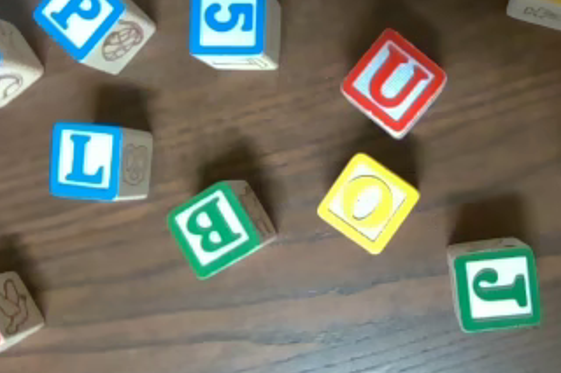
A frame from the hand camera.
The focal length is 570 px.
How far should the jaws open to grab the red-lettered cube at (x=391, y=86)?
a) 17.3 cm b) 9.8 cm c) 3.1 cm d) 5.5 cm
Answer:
c) 3.1 cm
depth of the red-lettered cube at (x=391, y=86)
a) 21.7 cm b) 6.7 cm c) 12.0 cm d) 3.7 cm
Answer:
a) 21.7 cm
